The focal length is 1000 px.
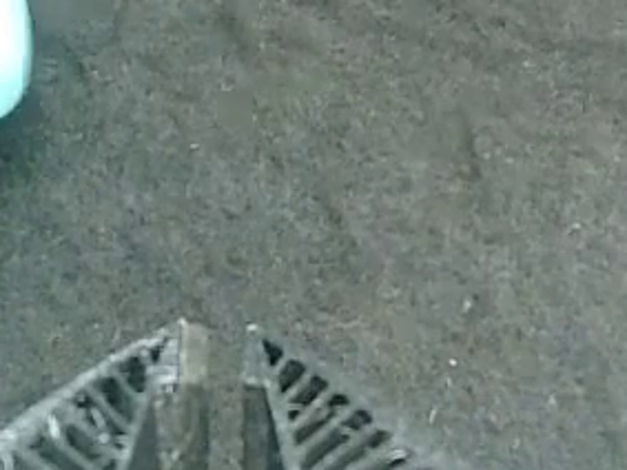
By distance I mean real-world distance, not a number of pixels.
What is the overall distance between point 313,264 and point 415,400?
27mm

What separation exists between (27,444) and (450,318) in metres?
0.079

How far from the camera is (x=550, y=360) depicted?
0.161 meters

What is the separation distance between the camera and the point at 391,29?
176mm

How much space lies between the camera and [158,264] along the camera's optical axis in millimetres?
166

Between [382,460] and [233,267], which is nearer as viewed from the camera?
[382,460]

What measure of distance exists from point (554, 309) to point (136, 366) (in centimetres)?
7.3

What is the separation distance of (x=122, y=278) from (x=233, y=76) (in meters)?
0.040

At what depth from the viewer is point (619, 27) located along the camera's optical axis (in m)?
0.175

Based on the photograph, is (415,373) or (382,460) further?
(415,373)

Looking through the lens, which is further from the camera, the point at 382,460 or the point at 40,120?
the point at 40,120

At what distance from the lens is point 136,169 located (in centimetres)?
17.1

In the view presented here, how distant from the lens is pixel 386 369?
161 millimetres

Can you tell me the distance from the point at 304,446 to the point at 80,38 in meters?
0.100

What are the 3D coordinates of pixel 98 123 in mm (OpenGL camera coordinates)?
(-38, 20, -173)

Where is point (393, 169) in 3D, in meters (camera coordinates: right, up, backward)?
(0.013, 0.011, -0.170)

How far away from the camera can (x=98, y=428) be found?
11.0 cm

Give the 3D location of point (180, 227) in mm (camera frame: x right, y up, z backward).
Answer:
(-22, 1, -168)

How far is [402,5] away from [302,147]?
0.104 ft

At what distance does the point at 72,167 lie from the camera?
0.171 m

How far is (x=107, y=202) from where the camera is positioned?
0.556 feet
